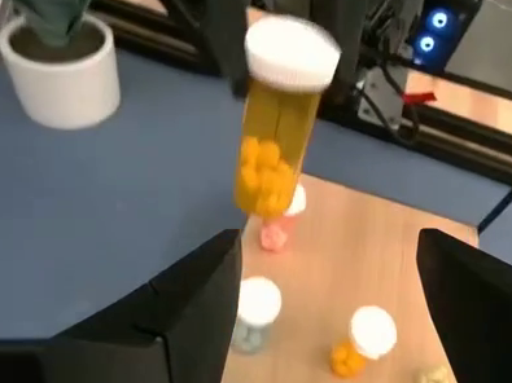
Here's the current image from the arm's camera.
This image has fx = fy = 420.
If the image were flipped so that left becomes right, which side of the yellow bottle located at <293, 52> would the small bottle located at <371, 342> be on, left or right? -> left
Suppose we store range-from-camera for the yellow bottle located at <293, 52> and the small bottle located at <371, 342>. Which gets the maximum of the two ranges, the small bottle located at <371, 342> or the yellow bottle located at <293, 52>? -> the small bottle
Which way should the wrist camera pan, left or right, to bring the small bottle located at <371, 342> to the middle of the image? -> right
In standard image coordinates, where y grows downward, which of the small bottle located at <371, 342> or the yellow bottle located at <293, 52> has the larger y value? -> the small bottle
